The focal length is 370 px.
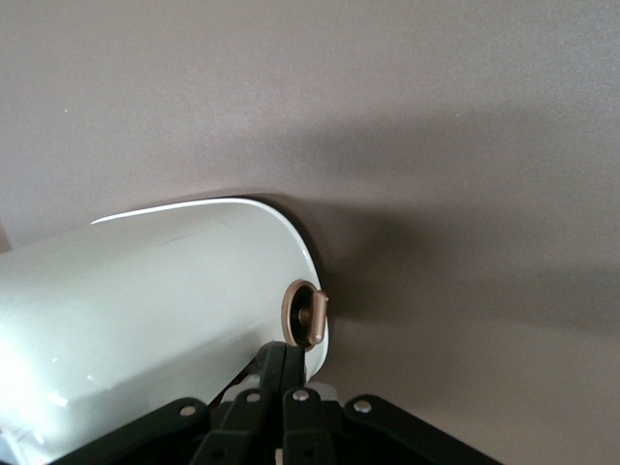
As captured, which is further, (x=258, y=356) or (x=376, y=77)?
(x=376, y=77)

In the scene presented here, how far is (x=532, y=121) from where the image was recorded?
171 millimetres

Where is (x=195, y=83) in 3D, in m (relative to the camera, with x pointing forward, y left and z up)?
(0.241, 0.077, 0.097)

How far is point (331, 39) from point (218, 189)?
122 millimetres

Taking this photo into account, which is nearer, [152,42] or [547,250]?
[547,250]

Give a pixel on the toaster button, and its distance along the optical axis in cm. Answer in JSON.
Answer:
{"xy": [311, 315], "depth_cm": 20.7}

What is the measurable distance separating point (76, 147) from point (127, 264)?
8.43 inches

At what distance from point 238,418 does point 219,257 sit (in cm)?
9.0

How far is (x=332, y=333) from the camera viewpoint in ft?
0.837

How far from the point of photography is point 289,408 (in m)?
0.100

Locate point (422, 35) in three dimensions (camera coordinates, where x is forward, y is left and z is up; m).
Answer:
(0.179, -0.052, 0.096)

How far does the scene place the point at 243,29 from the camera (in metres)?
0.216

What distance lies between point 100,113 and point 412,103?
0.236 m

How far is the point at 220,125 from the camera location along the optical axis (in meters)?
0.243

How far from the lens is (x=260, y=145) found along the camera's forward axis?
0.769ft

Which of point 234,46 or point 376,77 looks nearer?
point 376,77

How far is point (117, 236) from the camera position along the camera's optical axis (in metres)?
0.183

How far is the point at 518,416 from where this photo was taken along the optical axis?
21.7cm
